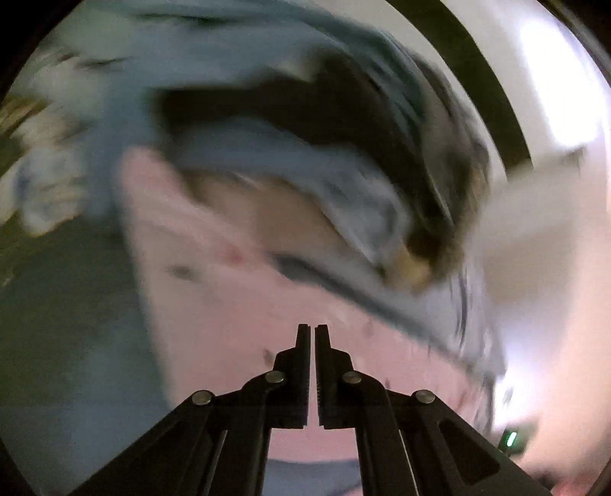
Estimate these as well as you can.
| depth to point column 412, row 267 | 308 mm. |
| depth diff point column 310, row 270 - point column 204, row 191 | 72 mm. |
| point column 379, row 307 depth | 347 mm. |
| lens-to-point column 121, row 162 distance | 152 mm. |
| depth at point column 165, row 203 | 180 mm. |
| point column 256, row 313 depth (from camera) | 218 mm. |
